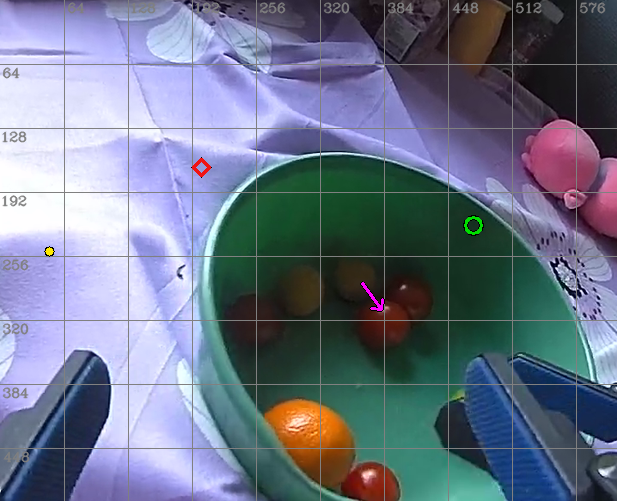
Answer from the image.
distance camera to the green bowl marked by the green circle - 30 cm
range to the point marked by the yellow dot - 22 cm
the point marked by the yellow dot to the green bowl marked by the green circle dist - 23 cm
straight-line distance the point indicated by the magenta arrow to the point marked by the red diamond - 14 cm
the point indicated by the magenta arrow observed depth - 29 cm
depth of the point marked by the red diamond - 32 cm
